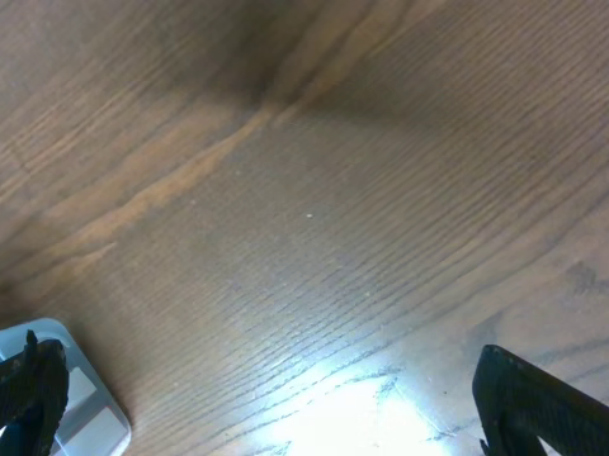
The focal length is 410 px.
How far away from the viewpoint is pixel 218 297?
0.280 meters

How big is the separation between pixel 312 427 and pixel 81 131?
0.864 feet

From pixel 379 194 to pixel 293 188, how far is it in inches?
2.21

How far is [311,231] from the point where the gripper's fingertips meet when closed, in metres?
0.184

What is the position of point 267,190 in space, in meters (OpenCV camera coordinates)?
(-0.026, -0.025, 0.276)

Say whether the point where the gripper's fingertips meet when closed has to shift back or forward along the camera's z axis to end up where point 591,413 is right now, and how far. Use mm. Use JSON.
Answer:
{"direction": "back", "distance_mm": 27}

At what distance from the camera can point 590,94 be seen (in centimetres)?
26.2

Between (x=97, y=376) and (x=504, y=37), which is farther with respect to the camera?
(x=97, y=376)

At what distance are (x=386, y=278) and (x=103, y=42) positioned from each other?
25.6 cm

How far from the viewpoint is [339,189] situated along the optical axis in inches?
10.76

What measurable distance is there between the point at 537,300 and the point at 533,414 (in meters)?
0.216

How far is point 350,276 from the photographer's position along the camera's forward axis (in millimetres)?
274

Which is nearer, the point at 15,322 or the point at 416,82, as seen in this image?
the point at 416,82

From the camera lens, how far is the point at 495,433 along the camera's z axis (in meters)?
0.091

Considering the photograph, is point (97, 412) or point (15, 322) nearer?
point (97, 412)

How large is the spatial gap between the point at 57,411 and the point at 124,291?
0.685 ft

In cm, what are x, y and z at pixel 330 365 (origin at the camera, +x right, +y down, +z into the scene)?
(1.7, 9.2, 27.7)

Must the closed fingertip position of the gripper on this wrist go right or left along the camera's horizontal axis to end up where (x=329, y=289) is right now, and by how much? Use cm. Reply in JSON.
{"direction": "right", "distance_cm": 2.4}

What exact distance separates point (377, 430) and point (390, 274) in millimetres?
104

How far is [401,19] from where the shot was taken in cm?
26.7

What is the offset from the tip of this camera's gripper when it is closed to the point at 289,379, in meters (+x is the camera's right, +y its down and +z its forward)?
(-0.002, 0.068, 0.184)

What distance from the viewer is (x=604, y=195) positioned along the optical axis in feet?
0.864

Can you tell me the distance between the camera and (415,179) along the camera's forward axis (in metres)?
0.270

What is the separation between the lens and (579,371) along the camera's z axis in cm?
26.8

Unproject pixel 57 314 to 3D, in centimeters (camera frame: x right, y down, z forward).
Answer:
(-18.2, 6.4, 28.8)
